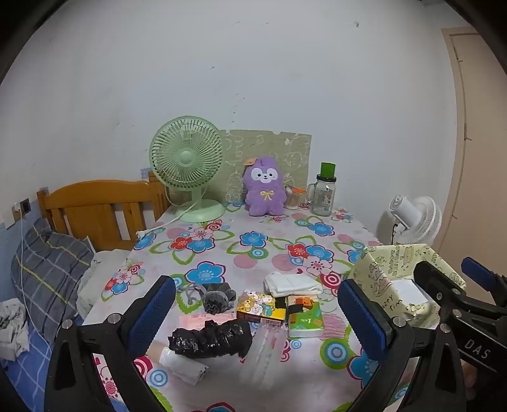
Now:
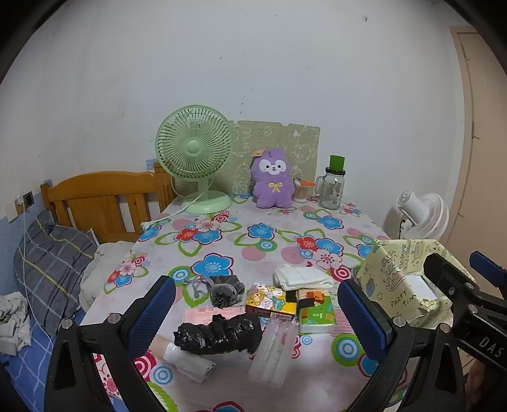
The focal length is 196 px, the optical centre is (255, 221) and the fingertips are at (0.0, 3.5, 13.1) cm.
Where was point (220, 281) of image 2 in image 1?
[212, 289]
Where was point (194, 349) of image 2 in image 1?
[187, 353]
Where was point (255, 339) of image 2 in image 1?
[245, 343]
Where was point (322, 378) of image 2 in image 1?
[311, 380]
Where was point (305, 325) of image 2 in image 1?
[294, 330]
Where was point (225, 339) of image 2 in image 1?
[217, 344]
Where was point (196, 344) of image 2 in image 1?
[189, 349]
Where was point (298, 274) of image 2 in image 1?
[287, 281]
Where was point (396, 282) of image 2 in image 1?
[383, 287]
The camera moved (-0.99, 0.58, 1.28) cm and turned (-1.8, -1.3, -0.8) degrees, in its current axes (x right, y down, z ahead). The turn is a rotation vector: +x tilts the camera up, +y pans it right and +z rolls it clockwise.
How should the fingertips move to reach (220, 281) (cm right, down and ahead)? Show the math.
In image 1: (212, 289)
Lens distortion: small
With the camera's turn undone = (212, 289) rotated by (1.8, 1.3, 0.8) degrees = (216, 281)
Shift in x = 216 − 220 = -4 px, too small to triangulate
Depth by eye ≈ 29.6 cm
Right of the camera ≈ -5.5 cm
Down from the camera ≈ 9.5 cm
From the fingertips = (right, down, depth) − fingertips = (-5.5, 9.5, 29.6) − (0.0, 3.5, 13.1) = (-5.5, 6.0, 16.5) cm
Is that point where the fingertips would close? no
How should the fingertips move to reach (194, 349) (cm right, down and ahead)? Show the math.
In image 1: (187, 353)
Lens distortion: too large to triangulate
Depth by eye ≈ 19.2 cm
Right of the camera ≈ -7.5 cm
Down from the camera ≈ 15.5 cm
From the fingertips = (right, down, depth) − fingertips = (-7.5, 15.5, 19.2) − (0.0, 3.5, 13.1) = (-7.5, 12.0, 6.1) cm
Is that point where the fingertips would close? no
